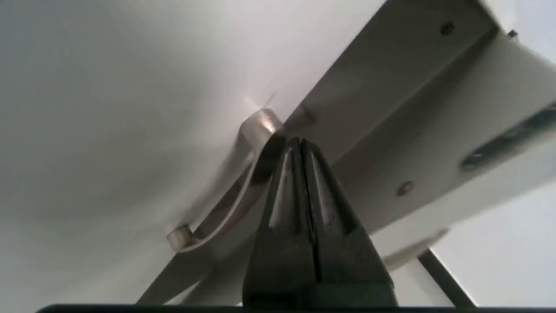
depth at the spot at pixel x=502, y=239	1.02 m
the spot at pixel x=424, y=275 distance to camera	1.12 m
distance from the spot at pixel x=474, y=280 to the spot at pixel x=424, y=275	0.21 m
